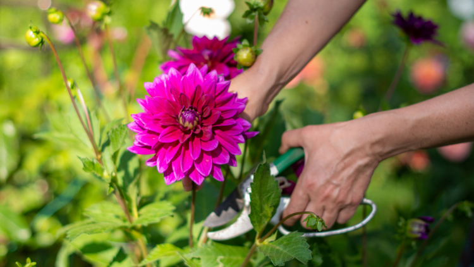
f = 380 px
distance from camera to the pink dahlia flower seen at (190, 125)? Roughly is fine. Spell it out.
thirty-nine centimetres
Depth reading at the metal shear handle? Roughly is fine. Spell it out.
fifty centimetres
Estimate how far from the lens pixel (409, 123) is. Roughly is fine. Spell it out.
forty-four centimetres
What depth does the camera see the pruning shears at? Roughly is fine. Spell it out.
forty-nine centimetres
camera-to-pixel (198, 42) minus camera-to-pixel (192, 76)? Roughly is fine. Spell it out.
nine centimetres
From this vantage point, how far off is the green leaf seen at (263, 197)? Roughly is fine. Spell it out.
forty-one centimetres
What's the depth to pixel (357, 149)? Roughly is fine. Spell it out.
forty-five centimetres
